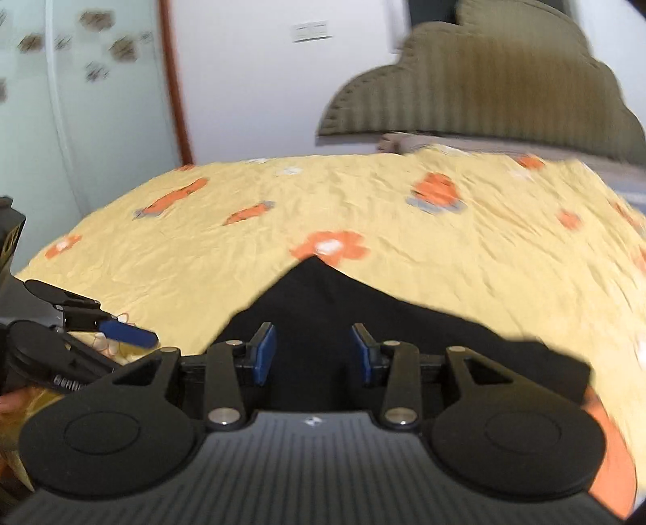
Input: How far does the spot at pixel (222,319) lie from the point of view of this shot, in centimetres? A rough figure will do.
Output: 29
Input: How far does the spot at pixel (446,449) lie from the point of view of this shot, in centimetres? A rough figure will do.
Output: 4
Input: How far does the spot at pixel (320,152) lie from the point of view of this shot, in centimetres? A rough figure will do.
Output: 131
Input: How far does the spot at pixel (248,144) lie from the point of view of this shot, in centimetres? A rough figure will do.
Output: 136
Input: How far does the spot at pixel (212,319) lie from the point of view of this shot, in centimetres? A rough figure will do.
Output: 29
